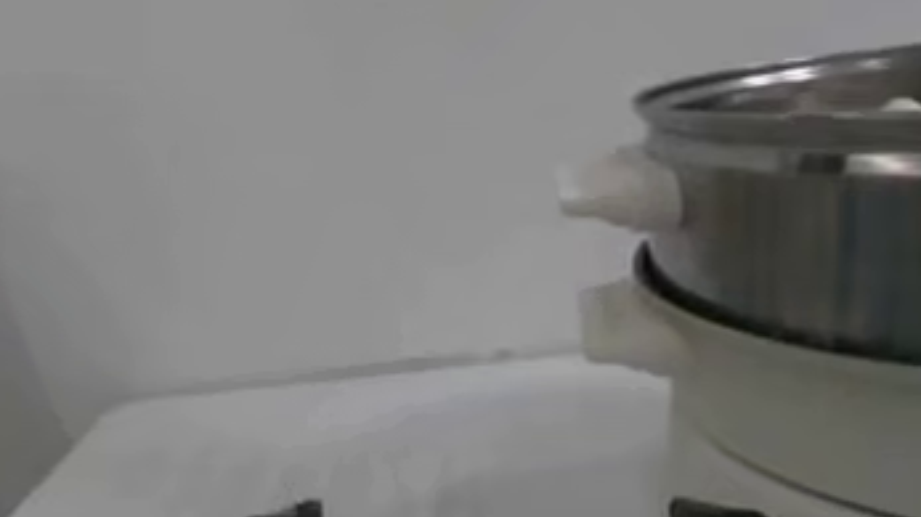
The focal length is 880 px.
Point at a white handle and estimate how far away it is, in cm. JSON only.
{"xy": [619, 189], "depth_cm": 32.8}
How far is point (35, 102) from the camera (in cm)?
65.1
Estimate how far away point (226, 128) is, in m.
0.655
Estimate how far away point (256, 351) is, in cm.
70.8
